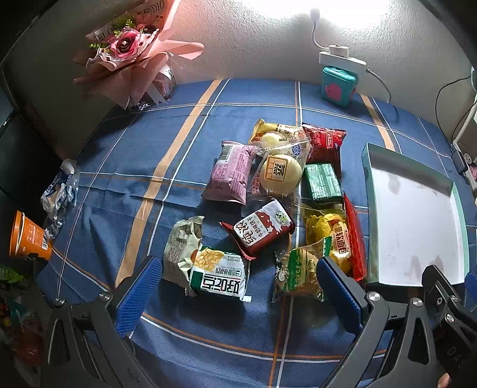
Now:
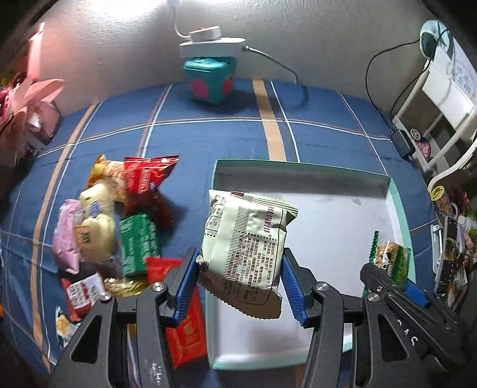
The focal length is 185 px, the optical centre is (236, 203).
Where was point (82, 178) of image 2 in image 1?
[231, 133]
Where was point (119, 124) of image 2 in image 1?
[262, 100]
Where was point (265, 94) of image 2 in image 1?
[372, 107]
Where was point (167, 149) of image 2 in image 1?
hidden
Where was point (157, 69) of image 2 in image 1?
[288, 66]
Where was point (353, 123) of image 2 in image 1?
[428, 140]
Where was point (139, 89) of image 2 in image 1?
[268, 78]
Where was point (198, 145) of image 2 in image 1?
hidden
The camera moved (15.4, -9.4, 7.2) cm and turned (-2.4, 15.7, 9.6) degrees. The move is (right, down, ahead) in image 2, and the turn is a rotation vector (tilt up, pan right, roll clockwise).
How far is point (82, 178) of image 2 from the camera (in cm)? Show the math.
Same point in image 1: (231, 133)
Lens distortion: too large to triangulate
Depth ≈ 23.7 cm
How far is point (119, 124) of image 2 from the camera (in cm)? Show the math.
Same point in image 1: (262, 100)
Lens distortion: too large to triangulate
Depth ≈ 29.1 cm
